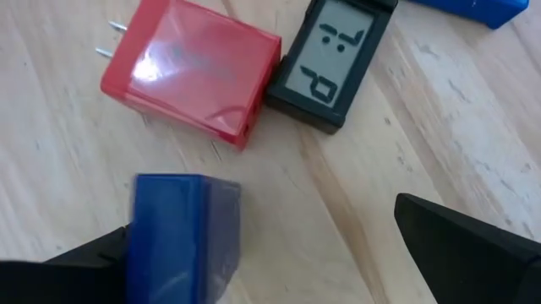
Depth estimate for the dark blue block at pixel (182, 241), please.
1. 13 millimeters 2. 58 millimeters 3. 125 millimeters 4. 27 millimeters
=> 2. 58 millimeters
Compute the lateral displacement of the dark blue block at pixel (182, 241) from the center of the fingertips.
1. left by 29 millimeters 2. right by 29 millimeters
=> 1. left by 29 millimeters
